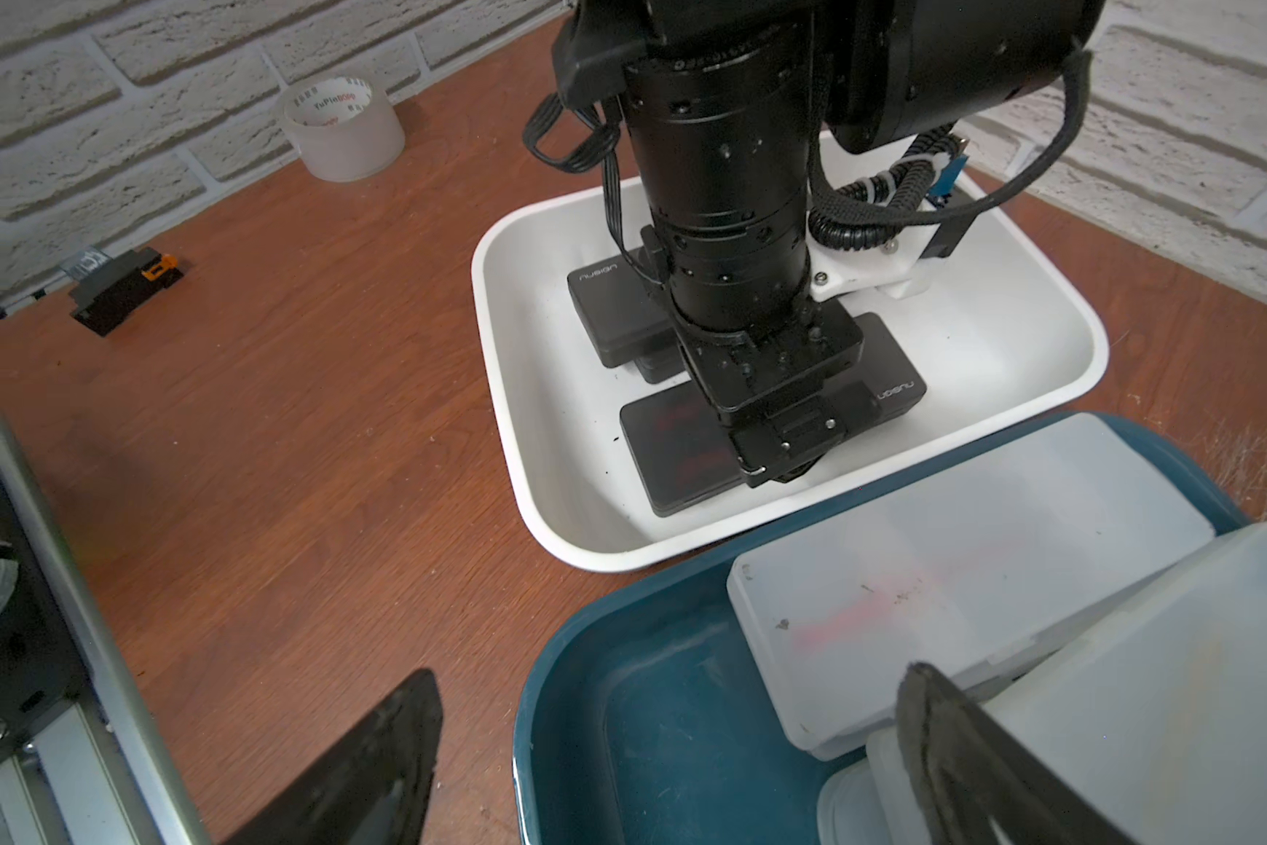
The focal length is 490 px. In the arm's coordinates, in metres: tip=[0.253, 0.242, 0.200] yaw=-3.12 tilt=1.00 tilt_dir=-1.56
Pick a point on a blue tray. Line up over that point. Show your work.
Blue tray: at (662, 768)
Spot straight below the gripper: (669, 717)
Offset right in the picture ≈ -0.003 m
Offset up in the picture ≈ -0.021 m
Picture right, in the arm's axes = (cos(yaw), sin(yaw)) = (cos(-3.12), sin(-3.12)) = (-1.000, -0.022)
Picture up, in the arm's axes = (-sin(yaw), cos(yaw)) = (0.022, -1.000)
Move = offset right × picture right + offset up × picture up = -0.003 × (-1.000, -0.022) + (-0.021) × (0.022, -1.000) = (0.003, 0.021) m
Target = tip + move = (0.253, 0.242) + (0.003, 0.021) = (0.256, 0.263) m
Length of the move = √(0.003² + 0.021²) = 0.021 m
Already lined up (within 0.02 m)? 0.021 ≥ 0.02, so no
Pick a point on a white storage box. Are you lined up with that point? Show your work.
White storage box: at (963, 572)
Spot straight below the gripper: (669, 717)
Offset right in the picture ≈ 0.120 m
Offset up in the picture ≈ 0.047 m
Picture right, in the arm's axes = (cos(yaw), sin(yaw)) = (cos(-3.12), sin(-3.12)) = (-1.000, -0.022)
Picture up, in the arm's axes = (-sin(yaw), cos(yaw)) = (0.022, -1.000)
Move = offset right × picture right + offset up × picture up = 0.120 × (-1.000, -0.022) + 0.047 × (0.022, -1.000) = (-0.119, -0.050) m
Target = tip + move = (0.253, 0.242) + (-0.119, -0.050) = (0.134, 0.192) m
Length of the move = √((-0.119)² + (-0.050)²) = 0.129 m
Lined up (within 0.02 m)? 0.129 ≥ 0.02, so no
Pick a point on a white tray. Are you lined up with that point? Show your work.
White tray: at (1002, 338)
Spot straight below the gripper: (669, 717)
Offset right in the picture ≈ 0.228 m
Offset up in the picture ≈ 0.214 m
Picture right, in the arm's axes = (cos(yaw), sin(yaw)) = (cos(-3.12), sin(-3.12)) = (-1.000, -0.022)
Picture up, in the arm's axes = (-sin(yaw), cos(yaw)) = (0.022, -1.000)
Move = offset right × picture right + offset up × picture up = 0.228 × (-1.000, -0.022) + 0.214 × (0.022, -1.000) = (-0.223, -0.219) m
Target = tip + move = (0.253, 0.242) + (-0.223, -0.219) = (0.030, 0.023) m
Length of the move = √((-0.223)² + (-0.219)²) = 0.313 m
Lined up (within 0.02 m)? 0.313 ≥ 0.02, so no
